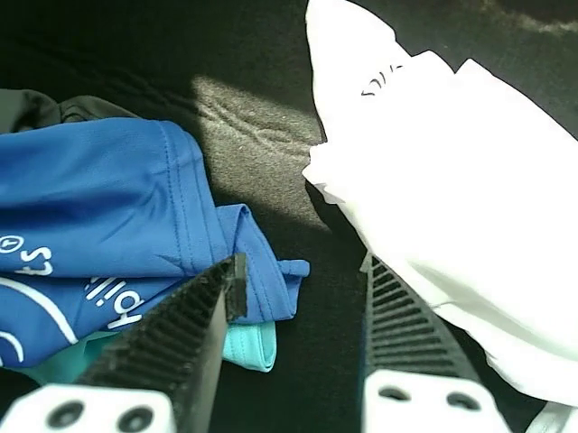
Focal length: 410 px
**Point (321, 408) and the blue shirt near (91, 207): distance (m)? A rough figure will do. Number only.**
0.19

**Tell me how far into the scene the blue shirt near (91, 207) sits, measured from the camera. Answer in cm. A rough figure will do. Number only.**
21

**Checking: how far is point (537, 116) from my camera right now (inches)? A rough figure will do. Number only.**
10

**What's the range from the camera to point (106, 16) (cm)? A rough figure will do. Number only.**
27

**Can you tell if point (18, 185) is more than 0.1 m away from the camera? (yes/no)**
Yes

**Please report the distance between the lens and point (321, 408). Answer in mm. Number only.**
269

